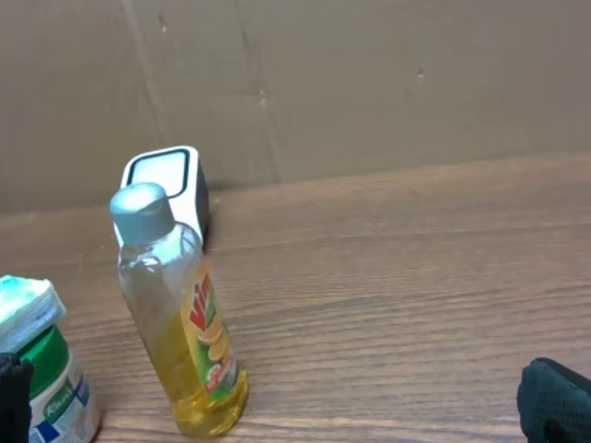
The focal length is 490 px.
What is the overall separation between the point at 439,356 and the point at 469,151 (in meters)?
0.329

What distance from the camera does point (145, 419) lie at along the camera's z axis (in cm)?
33.9

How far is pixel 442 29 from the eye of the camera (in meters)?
0.530

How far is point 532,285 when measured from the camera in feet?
1.252

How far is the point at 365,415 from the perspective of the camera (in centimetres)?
30.8

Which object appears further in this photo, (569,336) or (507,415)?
(569,336)

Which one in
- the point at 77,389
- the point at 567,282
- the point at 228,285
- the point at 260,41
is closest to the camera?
the point at 77,389

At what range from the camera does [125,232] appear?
259mm

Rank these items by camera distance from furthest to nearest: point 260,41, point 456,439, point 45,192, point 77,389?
point 45,192
point 260,41
point 77,389
point 456,439

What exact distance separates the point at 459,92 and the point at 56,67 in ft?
1.681

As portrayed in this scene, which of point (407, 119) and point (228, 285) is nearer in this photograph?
point (228, 285)

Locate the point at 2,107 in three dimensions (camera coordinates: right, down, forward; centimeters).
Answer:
(-41.7, -16.2, 67.7)

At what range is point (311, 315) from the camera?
402mm

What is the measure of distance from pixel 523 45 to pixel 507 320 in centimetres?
32.5

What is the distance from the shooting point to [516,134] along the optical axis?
572mm

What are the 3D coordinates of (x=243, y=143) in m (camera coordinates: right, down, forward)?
(-0.068, -0.102, 0.639)

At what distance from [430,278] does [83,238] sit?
43.7cm

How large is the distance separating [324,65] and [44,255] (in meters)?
0.414

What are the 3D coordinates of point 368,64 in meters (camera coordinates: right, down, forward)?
(0.085, -0.183, 0.562)

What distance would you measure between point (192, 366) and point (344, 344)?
0.406 feet

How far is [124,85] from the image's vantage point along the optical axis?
0.626 m

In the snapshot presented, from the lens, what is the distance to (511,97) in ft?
1.813

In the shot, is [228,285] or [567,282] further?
[228,285]
